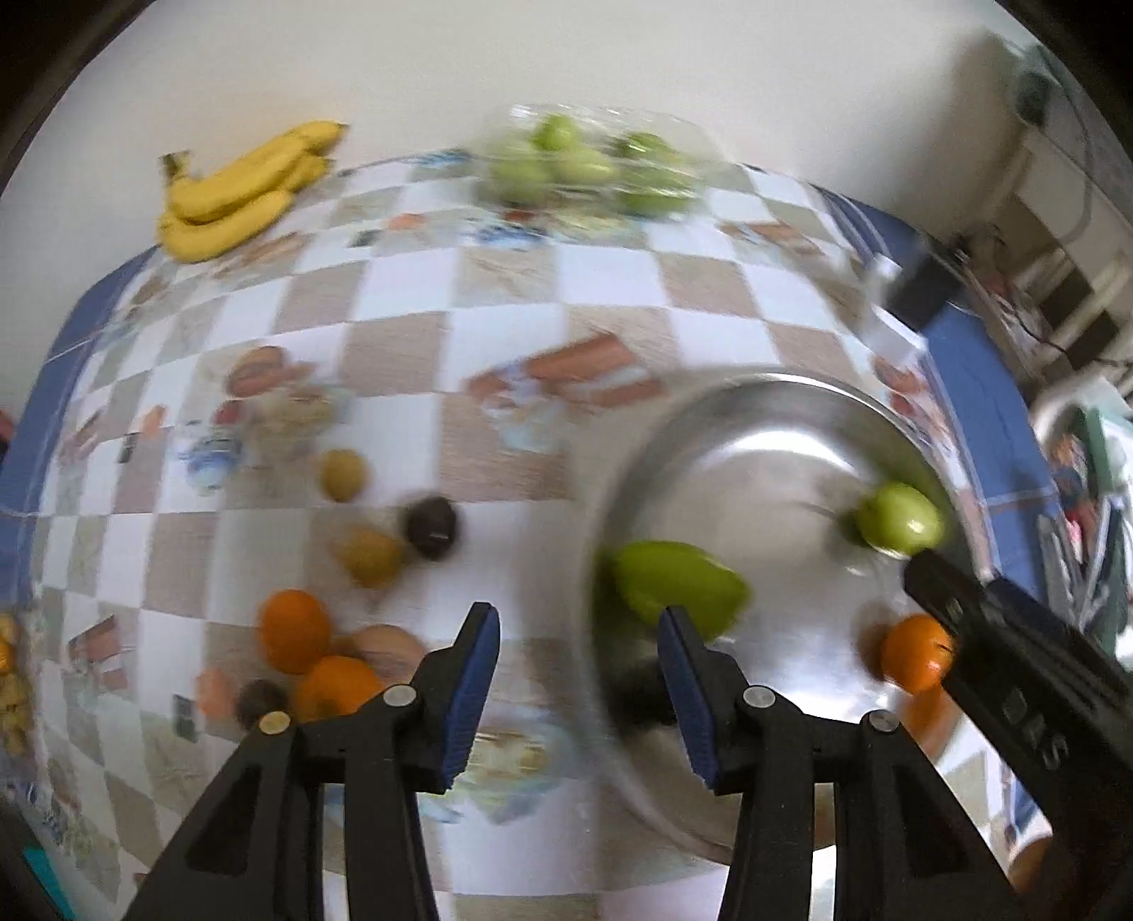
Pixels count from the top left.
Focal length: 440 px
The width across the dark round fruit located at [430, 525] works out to 2.6 cm.
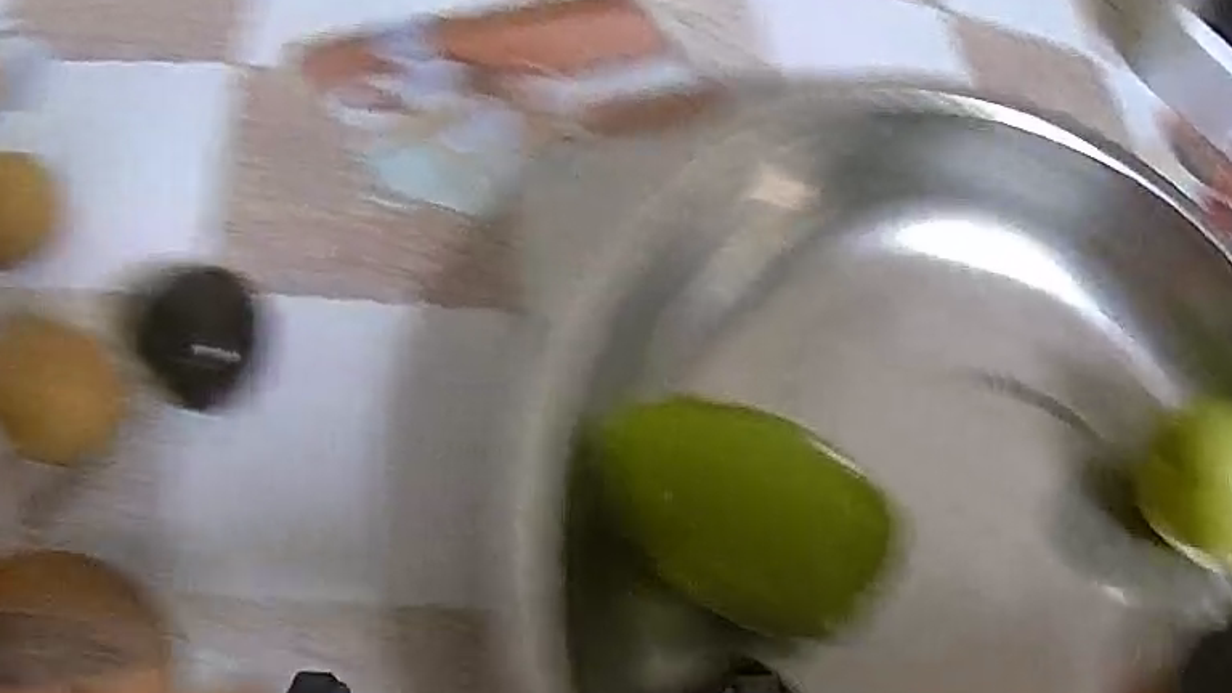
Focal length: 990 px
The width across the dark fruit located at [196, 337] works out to 2.6 cm.
